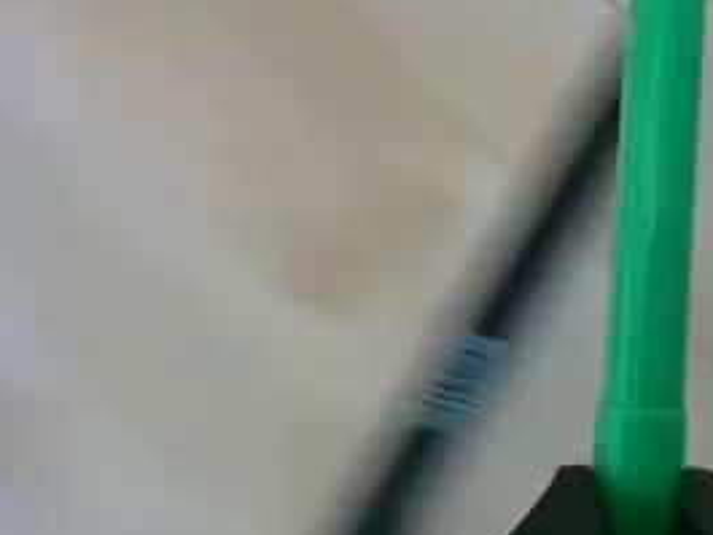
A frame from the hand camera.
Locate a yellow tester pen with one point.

not in the image

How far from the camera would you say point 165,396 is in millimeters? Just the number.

157

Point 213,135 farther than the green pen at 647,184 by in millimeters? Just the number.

67

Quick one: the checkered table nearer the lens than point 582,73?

not in the image

